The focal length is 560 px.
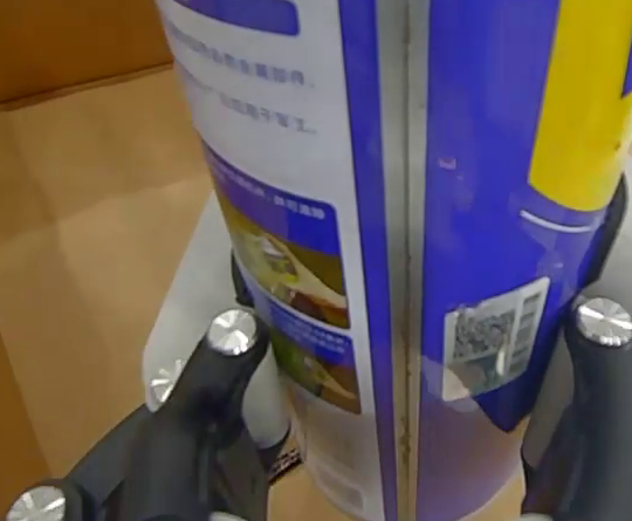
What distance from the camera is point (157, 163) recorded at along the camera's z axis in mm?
412

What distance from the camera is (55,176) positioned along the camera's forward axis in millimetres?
394

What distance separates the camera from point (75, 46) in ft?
1.271

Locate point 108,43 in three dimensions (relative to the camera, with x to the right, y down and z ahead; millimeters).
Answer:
(-149, -151, 400)

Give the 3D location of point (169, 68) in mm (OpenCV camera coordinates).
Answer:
(-119, -149, 443)

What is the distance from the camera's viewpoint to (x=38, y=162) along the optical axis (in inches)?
15.55

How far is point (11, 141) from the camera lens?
1.300 feet

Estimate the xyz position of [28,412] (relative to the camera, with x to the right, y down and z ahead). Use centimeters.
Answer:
(-16.2, 8.5, 34.5)

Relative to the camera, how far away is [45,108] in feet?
1.344

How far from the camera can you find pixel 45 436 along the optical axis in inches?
13.49

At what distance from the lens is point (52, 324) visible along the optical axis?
1.188ft

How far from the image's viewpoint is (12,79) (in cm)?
38.8
